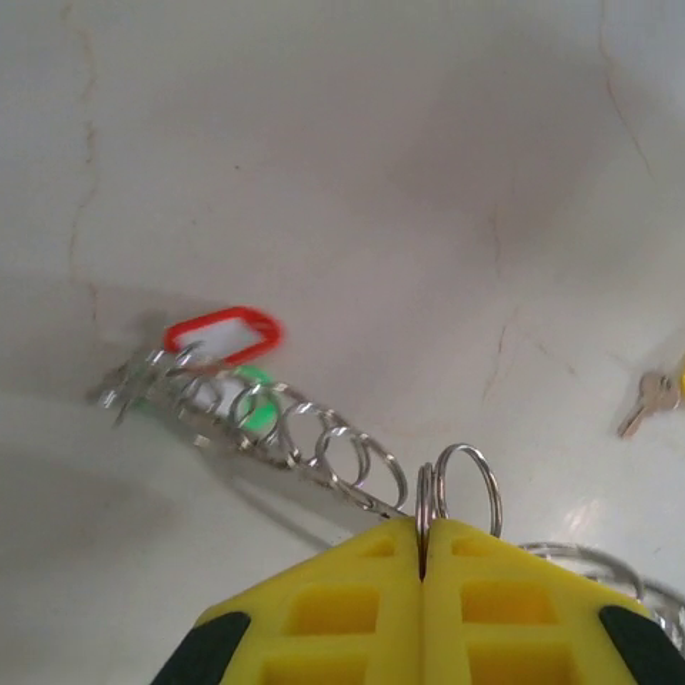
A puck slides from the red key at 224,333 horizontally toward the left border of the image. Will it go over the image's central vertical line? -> no
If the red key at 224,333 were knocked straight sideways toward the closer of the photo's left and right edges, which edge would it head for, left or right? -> left
